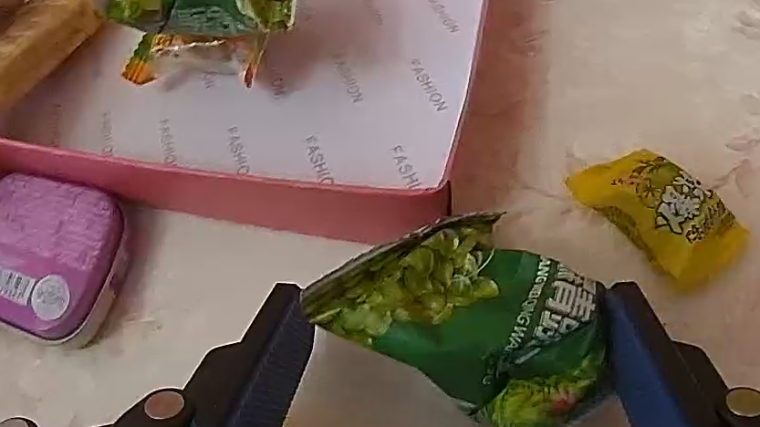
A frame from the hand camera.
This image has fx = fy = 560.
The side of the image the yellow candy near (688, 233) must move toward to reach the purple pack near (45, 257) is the left.
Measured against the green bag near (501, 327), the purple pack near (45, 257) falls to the left in the image.
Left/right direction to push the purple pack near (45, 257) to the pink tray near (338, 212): right.
